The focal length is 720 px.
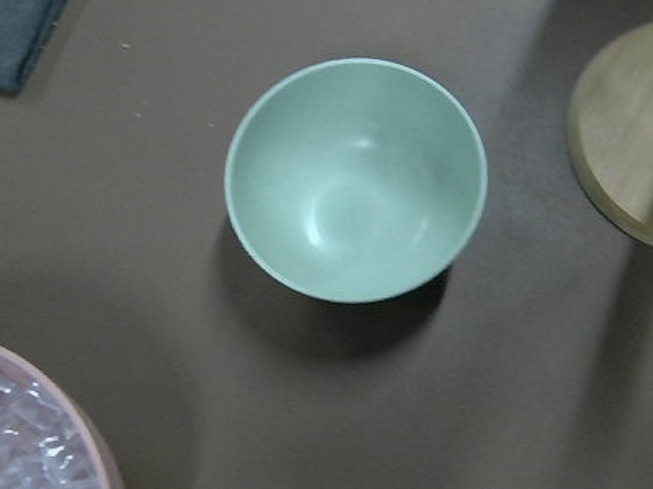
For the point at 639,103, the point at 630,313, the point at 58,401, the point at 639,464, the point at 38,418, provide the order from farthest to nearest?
the point at 639,103 > the point at 630,313 > the point at 639,464 > the point at 38,418 > the point at 58,401

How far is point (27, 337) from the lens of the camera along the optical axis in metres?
0.421

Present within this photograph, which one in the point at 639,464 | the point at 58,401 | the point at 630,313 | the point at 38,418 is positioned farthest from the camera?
the point at 630,313

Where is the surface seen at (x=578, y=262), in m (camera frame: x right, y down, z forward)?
(0.144, 0.010, 0.404)

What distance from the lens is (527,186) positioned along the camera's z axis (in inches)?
16.57

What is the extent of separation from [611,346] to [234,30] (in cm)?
30.0

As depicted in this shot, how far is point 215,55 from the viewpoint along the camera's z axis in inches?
18.36

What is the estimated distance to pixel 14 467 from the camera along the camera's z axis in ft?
1.107

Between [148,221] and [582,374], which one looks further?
[148,221]

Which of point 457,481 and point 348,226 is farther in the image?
point 348,226

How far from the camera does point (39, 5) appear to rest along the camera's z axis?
0.477 metres

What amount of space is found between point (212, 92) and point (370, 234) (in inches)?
5.41

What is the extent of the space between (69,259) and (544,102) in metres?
0.299

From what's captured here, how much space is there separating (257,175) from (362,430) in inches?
5.92

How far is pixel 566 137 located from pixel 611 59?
5.4cm

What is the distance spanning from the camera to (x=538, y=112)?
0.435m

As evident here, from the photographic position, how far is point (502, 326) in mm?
397

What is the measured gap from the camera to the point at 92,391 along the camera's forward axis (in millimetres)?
407

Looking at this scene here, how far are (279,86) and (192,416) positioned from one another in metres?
0.186

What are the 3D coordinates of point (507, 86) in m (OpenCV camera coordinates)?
(0.111, -0.097, 0.442)

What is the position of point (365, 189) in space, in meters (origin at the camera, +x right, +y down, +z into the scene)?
(0.023, -0.032, 0.421)

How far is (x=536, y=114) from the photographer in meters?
0.434

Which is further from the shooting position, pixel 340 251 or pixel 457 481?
pixel 340 251
